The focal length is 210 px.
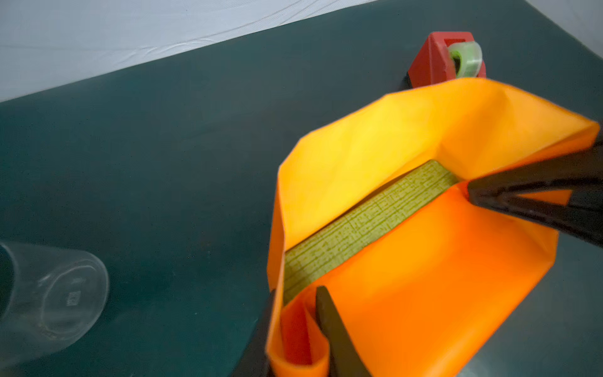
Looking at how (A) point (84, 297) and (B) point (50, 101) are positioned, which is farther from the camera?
(B) point (50, 101)

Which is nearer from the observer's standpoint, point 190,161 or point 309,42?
point 190,161

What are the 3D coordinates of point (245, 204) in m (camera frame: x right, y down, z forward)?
(-0.063, 0.023, 0.252)

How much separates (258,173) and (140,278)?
162 millimetres

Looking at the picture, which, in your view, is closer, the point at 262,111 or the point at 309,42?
the point at 262,111

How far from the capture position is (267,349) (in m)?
0.062

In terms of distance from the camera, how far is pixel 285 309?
0.106 metres

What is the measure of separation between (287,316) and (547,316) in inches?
11.91

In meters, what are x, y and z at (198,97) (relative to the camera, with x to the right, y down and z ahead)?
(-0.146, -0.118, 0.307)

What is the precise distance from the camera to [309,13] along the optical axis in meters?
0.385

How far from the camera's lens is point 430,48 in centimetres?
29.3

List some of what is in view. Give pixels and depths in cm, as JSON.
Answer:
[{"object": "red tape dispenser", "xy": [433, 62], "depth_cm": 28.8}]

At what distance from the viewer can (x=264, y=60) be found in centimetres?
34.1

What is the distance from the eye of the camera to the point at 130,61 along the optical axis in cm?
31.9

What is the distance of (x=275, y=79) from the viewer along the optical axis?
0.327m

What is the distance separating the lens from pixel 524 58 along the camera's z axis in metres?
0.376

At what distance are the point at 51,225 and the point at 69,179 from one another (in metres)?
0.052

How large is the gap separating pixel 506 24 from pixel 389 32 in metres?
0.247
